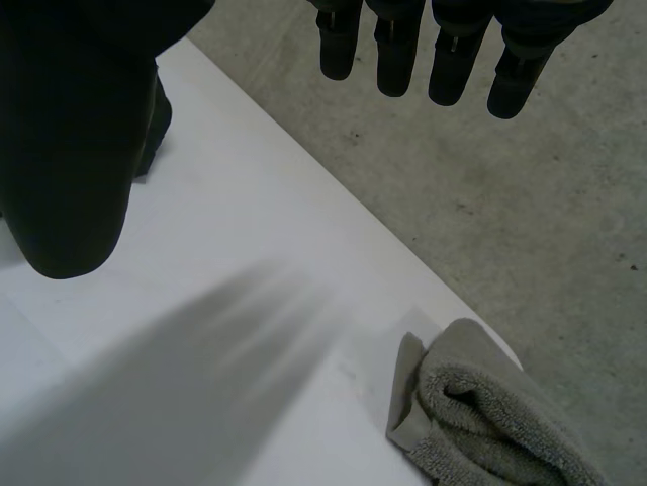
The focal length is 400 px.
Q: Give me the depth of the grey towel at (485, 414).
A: 27.2cm
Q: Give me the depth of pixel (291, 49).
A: 66.3cm
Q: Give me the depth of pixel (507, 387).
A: 27.5cm
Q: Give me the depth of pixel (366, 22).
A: 61.2cm
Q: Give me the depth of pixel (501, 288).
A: 63.3cm
